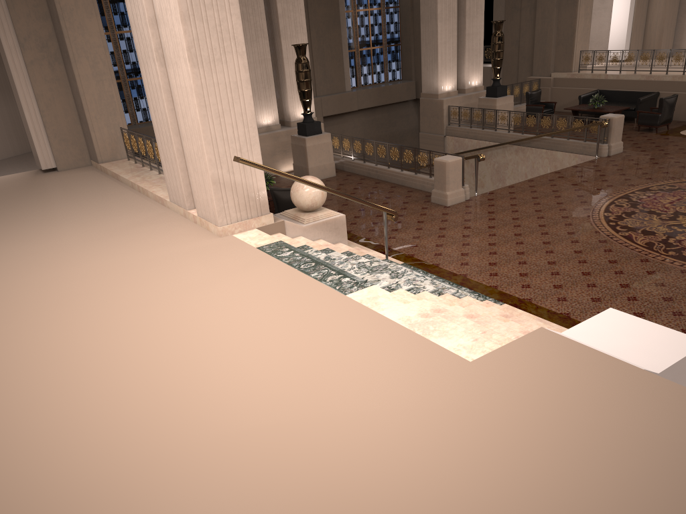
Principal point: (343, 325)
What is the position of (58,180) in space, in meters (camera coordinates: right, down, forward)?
(-5.31, -2.70, 11.01)

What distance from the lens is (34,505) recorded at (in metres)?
3.27

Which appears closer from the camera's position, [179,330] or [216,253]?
[179,330]

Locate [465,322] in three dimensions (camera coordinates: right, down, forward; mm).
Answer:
(1043, -15, 5009)

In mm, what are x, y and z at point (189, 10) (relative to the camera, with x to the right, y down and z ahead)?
(-1595, -3265, 6124)

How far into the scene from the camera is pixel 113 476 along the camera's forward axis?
3.43 meters

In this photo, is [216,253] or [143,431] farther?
[216,253]

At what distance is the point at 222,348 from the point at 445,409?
1.90m

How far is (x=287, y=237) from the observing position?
7.41 metres

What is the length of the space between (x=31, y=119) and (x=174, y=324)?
27.8 feet

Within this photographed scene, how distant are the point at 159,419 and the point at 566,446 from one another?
254cm

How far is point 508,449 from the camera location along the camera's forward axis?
3.34m

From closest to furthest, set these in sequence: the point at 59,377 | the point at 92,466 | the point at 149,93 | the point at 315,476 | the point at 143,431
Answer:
the point at 315,476, the point at 92,466, the point at 143,431, the point at 59,377, the point at 149,93

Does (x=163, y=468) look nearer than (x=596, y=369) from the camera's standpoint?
Yes

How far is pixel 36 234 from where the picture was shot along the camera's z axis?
26.1 ft

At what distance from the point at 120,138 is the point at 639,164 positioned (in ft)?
34.4

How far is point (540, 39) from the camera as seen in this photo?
1859 centimetres

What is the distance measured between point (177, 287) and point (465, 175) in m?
12.4

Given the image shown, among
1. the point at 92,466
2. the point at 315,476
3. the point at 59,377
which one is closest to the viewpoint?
the point at 315,476

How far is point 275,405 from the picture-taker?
154 inches

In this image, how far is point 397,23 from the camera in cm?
2336

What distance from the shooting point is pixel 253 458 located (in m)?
3.46

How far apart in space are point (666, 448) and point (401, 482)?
1.47 metres
